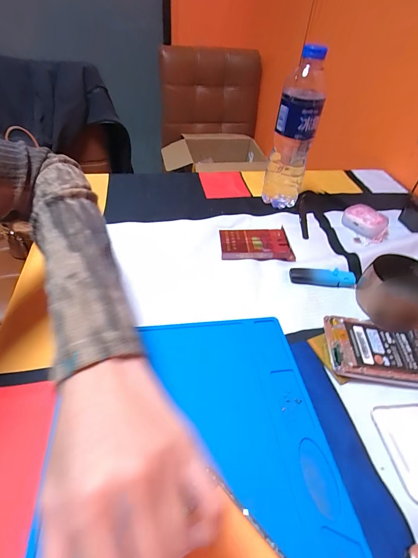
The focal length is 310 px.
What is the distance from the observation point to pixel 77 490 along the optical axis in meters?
0.125

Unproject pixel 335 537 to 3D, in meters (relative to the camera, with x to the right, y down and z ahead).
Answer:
(0.090, 0.184, 0.223)

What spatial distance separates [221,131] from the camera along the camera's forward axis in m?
1.367

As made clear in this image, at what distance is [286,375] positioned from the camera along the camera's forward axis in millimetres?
314

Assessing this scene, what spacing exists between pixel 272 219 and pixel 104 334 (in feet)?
1.339

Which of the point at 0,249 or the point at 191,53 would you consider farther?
the point at 191,53

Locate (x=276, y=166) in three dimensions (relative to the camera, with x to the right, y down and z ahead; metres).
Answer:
(0.112, -0.187, 0.520)

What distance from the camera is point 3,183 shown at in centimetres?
25.9

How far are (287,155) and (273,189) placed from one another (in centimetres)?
6.5

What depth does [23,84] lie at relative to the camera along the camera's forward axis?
32.29 inches

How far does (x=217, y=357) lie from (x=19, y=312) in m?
0.228

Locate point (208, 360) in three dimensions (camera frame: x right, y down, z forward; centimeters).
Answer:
(-0.1, 8.6, 32.9)

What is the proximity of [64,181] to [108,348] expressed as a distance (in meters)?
0.175

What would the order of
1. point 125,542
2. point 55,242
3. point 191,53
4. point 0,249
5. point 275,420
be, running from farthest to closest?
point 191,53 → point 0,249 → point 275,420 → point 55,242 → point 125,542

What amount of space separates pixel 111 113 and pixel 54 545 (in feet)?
3.284

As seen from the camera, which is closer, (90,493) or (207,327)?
(90,493)

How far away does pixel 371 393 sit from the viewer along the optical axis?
1.003ft

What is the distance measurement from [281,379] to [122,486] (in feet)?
0.695

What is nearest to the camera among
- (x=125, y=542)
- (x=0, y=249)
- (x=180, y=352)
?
(x=125, y=542)

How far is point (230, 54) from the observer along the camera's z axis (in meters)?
1.165

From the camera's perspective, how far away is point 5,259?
34.93 inches

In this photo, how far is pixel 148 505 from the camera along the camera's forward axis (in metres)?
0.132

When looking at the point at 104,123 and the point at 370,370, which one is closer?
the point at 370,370
